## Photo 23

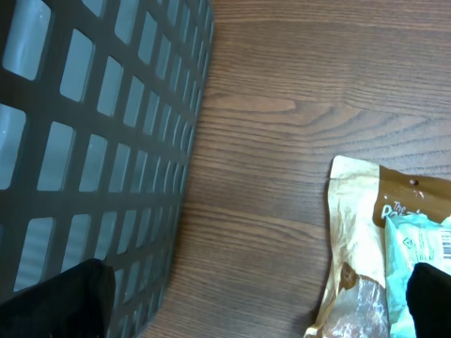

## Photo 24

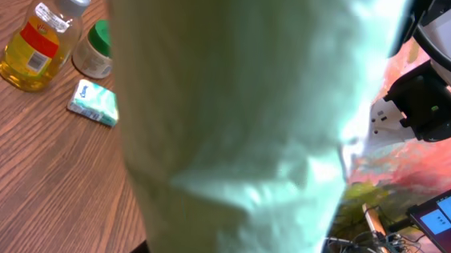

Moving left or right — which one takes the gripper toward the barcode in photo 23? Right
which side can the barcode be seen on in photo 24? Left
